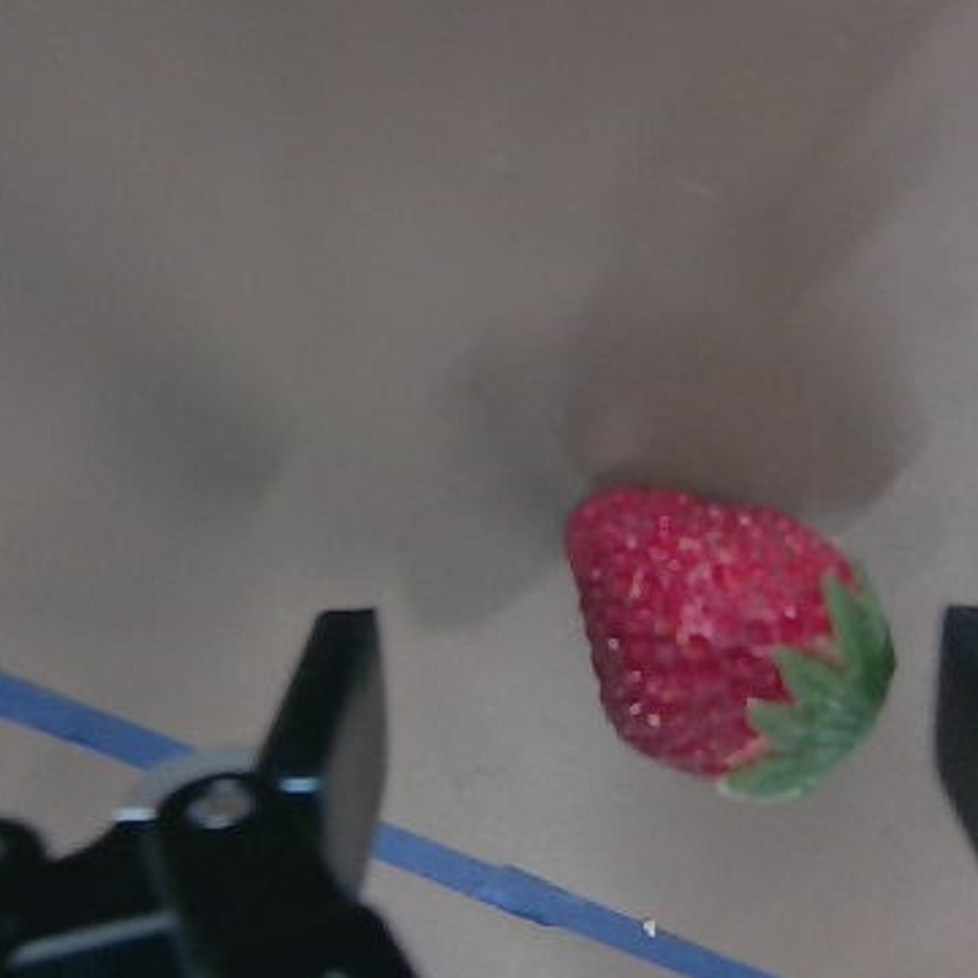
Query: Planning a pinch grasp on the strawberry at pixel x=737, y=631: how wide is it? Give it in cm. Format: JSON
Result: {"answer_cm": 3.8}
